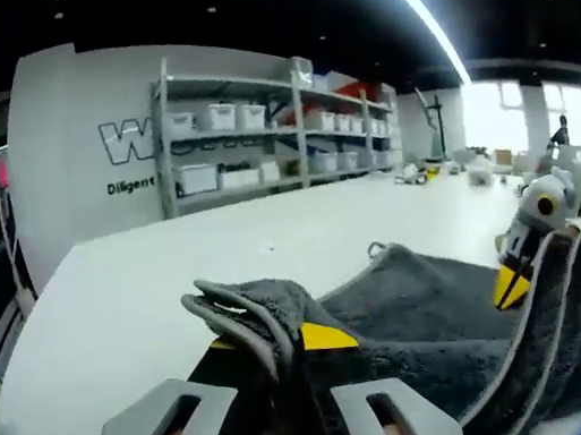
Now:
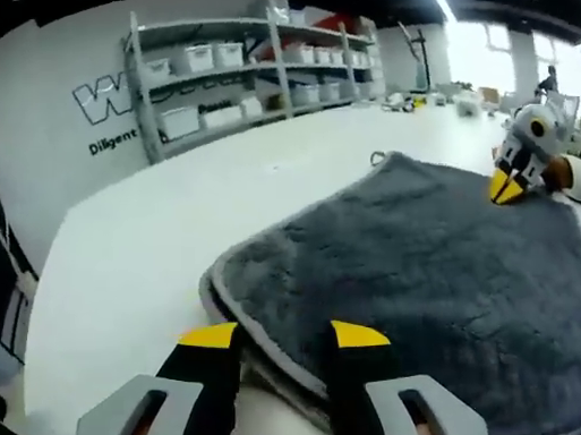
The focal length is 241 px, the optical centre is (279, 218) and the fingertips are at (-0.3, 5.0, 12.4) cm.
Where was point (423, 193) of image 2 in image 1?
[417, 302]
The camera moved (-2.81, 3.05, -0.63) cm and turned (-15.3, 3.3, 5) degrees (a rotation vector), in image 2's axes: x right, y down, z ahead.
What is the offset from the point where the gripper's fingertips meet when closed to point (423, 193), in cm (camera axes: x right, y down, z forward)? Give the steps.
Match in image 1: (417, 302)
Lens distortion: significant, but it mostly cancels in the depth
Without the rotation = (417, 302) rotated by (15.3, -3.3, -5) degrees = (397, 223)
Parallax in y = 223 - 193 = 30 px
Pixels from centre = 223 - 218 = 5 px
Depth = (focal length × move down - pixels from centre × move ahead) / parallax = (241 × 3.05 - 5 × (-0.63)) / 30 = (735.05 - (-3.15)) / 30 = 738.2 / 30 = 24.6 cm
Right of the camera ≈ 16.8 cm
Down from the camera ≈ -3.0 cm
From the fingertips = (right, down, depth) - fingertips = (16.8, -3.0, 24.6) - (-0.3, 5.0, 12.4) = (17.1, -8.0, 12.2) cm
Between the fingers? no
